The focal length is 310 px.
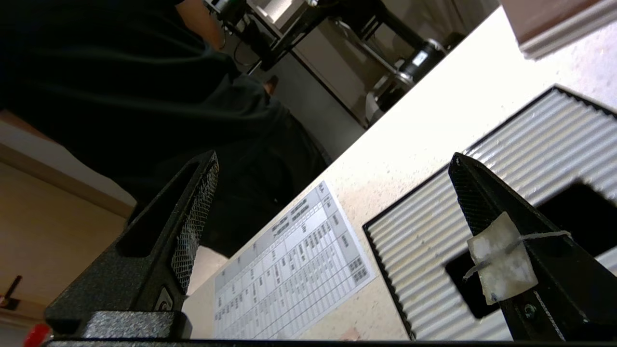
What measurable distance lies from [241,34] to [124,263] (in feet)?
4.03

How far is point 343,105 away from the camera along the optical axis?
174.1 cm

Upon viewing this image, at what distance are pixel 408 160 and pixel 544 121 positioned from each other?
0.849 feet

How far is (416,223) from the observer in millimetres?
176

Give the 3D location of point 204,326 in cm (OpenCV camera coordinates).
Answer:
(-17.3, 24.5, 51.3)

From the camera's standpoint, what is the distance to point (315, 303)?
38.0 centimetres

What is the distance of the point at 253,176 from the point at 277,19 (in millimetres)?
1111

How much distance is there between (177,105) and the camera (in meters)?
0.54

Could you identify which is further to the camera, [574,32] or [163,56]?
[163,56]

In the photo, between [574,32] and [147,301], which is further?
[574,32]

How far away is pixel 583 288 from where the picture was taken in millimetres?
65

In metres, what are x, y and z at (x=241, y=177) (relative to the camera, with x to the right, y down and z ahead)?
(-0.131, -0.002, 0.609)

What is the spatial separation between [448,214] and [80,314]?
6.25 inches

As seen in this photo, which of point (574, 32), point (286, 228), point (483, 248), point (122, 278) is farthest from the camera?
point (286, 228)

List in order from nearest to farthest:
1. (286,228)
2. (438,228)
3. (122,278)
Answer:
(122,278), (438,228), (286,228)

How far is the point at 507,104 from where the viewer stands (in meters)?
0.36

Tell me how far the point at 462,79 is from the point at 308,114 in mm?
1331

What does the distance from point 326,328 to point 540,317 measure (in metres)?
0.31

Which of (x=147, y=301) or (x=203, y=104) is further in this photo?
(x=203, y=104)

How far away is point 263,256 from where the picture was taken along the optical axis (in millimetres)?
514

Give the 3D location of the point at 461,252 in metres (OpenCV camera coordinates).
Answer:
(0.073, 0.036, 0.151)

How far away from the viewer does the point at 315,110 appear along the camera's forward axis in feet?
5.64

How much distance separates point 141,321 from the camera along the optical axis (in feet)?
0.20
